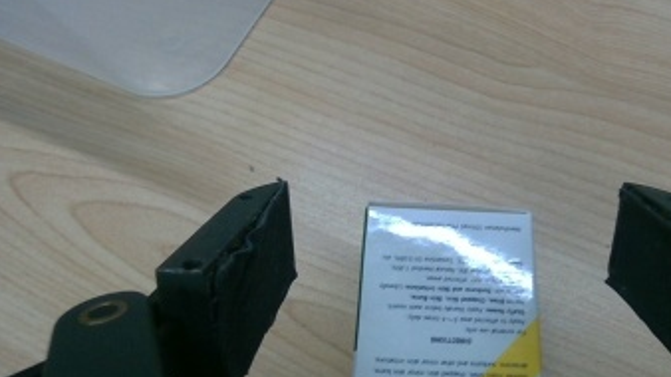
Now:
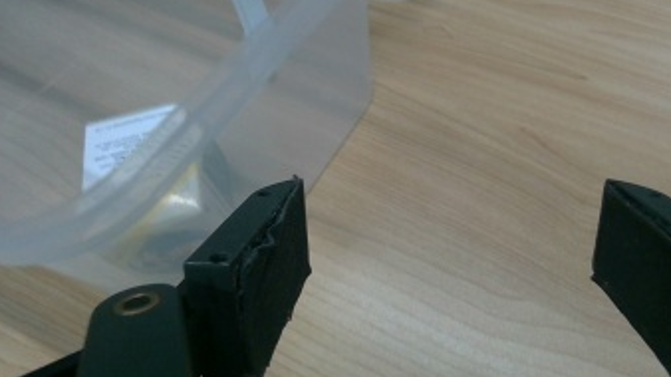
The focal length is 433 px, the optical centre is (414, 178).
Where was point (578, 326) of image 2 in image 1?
[588, 89]
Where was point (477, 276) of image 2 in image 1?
[482, 47]
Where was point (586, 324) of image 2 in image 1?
[596, 87]
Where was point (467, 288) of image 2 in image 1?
[472, 58]
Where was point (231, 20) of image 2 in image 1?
out of view
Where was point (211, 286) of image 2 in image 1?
on the gripper
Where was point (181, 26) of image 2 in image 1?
out of view
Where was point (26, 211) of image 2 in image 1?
out of view
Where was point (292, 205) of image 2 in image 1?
on the gripper
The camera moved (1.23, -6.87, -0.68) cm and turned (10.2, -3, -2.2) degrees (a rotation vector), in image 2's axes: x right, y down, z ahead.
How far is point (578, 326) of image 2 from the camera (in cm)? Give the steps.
In image 1: (588, 89)
Lens distortion: small
With the camera's turn undone = (588, 89) rotated by (-10.2, 3, 2.2) degrees = (613, 173)
Parallax in y = 173 − 326 = -153 px
Pixels from centre = 173 − 178 = -5 px
Depth = (focal length × move down − pixels from centre × move ahead) ÷ parallax = (433 × (-6.87) − (-5) × (-0.68)) ÷ (-153) = (-2974.71 − 3.4) ÷ (-153) = -2978.11 ÷ (-153) = 19.5 cm
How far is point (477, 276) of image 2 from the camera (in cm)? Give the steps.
In image 1: (482, 47)
Lens distortion: small
With the camera's turn undone = (482, 47) rotated by (-10.2, 3, 2.2) degrees = (506, 130)
Parallax in y = 130 − 276 = -146 px
Pixels from centre = 130 − 178 = -48 px
Depth = (focal length × move down − pixels from centre × move ahead) ÷ parallax = (433 × (-6.87) − (-48) × (-0.68)) ÷ (-146) = (-2974.71 − 32.64) ÷ (-146) = -3007.35 ÷ (-146) = 20.6 cm
